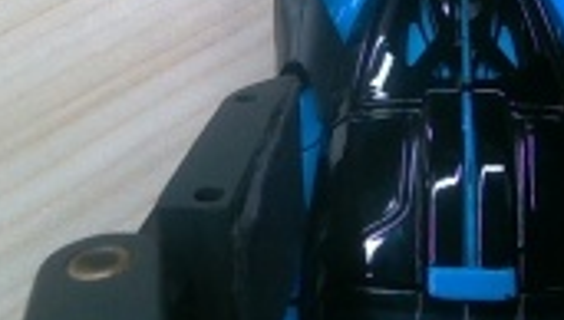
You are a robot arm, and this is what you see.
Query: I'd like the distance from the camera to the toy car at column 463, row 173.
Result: 0.086 metres
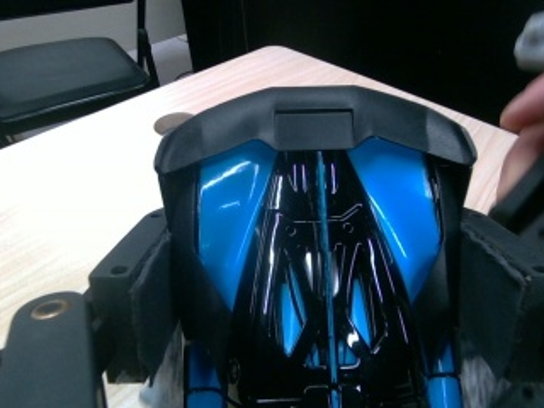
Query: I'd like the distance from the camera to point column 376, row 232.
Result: 0.080 metres
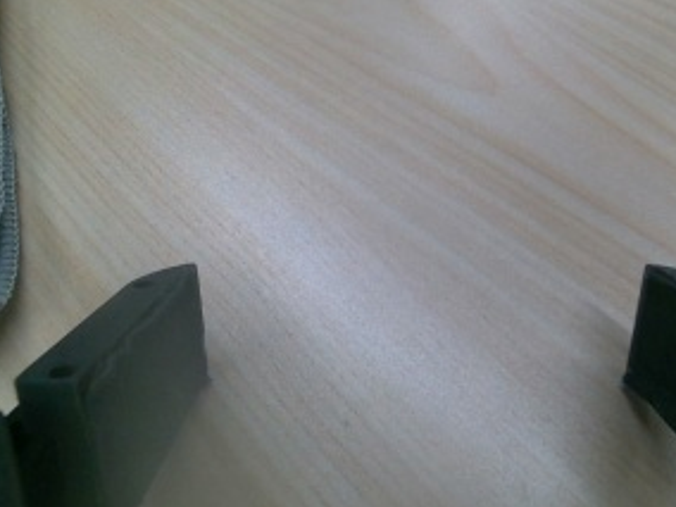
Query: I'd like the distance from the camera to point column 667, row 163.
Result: 0.122 metres
